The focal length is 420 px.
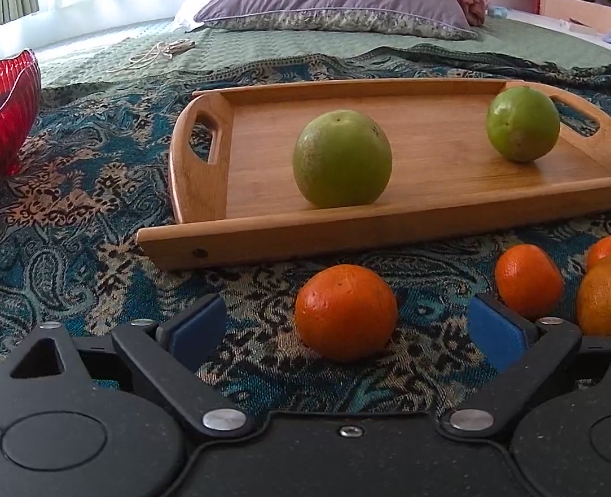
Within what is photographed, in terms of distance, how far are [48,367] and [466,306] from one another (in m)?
0.172

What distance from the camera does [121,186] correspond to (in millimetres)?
291

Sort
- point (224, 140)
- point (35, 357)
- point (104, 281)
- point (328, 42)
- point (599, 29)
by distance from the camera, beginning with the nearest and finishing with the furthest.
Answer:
point (35, 357)
point (104, 281)
point (224, 140)
point (328, 42)
point (599, 29)

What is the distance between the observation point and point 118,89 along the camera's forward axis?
21.12 inches

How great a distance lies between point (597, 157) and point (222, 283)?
1.030 ft

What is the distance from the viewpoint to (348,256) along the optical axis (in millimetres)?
225

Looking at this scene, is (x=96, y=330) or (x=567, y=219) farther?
(x=567, y=219)

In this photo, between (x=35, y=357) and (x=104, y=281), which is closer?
(x=35, y=357)

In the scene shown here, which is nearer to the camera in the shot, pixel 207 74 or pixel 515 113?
pixel 515 113

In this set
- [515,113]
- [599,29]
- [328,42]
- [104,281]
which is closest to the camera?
[104,281]

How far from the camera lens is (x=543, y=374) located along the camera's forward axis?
2.78 inches

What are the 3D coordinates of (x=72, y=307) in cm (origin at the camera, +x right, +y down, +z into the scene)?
(-12.2, 3.4, 19.5)

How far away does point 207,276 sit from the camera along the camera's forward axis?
21.6 centimetres

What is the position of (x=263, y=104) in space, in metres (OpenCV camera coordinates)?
(-0.044, -0.143, 0.406)

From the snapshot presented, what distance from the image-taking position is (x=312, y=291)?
161 mm

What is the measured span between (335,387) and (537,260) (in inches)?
4.10

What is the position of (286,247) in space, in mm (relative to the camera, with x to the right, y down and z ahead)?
(-10, 0, 215)

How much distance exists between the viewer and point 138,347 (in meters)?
0.090

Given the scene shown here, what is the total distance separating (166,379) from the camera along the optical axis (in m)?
0.077

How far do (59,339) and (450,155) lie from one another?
289mm

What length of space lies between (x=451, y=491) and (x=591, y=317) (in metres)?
0.139

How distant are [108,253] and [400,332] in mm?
169

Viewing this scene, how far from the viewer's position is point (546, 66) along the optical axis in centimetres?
52.3
